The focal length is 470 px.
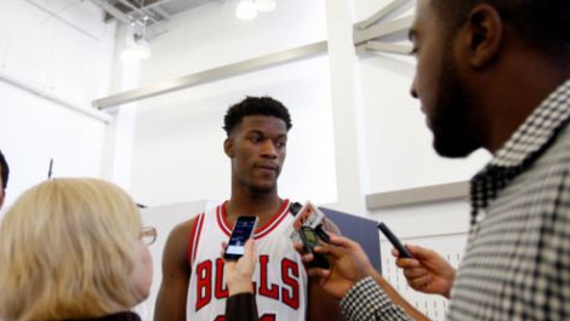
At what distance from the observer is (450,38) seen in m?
0.86

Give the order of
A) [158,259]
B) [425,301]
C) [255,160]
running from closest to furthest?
1. [255,160]
2. [425,301]
3. [158,259]

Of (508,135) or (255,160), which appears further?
(255,160)

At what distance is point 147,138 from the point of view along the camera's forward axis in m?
6.67

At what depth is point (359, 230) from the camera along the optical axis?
276 cm

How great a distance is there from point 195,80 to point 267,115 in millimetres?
4243

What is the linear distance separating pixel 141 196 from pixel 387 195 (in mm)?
3574

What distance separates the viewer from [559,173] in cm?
57

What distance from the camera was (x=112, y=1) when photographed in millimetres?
6886

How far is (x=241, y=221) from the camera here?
1668 millimetres

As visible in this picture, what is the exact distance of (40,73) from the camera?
5.91 m

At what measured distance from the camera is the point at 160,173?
639 cm

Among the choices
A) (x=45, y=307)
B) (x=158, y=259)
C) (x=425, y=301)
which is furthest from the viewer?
(x=158, y=259)

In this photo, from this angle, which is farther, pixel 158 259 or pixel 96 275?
pixel 158 259

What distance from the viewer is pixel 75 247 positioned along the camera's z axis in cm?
103

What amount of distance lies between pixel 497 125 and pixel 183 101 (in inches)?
235

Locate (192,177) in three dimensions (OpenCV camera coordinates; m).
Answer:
(-1.20, 0.22, 6.09)

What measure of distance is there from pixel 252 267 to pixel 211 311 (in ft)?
1.23

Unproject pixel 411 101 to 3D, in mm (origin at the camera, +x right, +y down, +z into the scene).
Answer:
(1262, -593, 4720)

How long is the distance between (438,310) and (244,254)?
9.95ft

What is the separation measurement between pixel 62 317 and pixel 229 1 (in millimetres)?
6152

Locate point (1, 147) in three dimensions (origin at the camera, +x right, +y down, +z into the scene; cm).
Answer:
(-318, -15, 527)

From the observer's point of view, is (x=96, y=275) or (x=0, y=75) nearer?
(x=96, y=275)
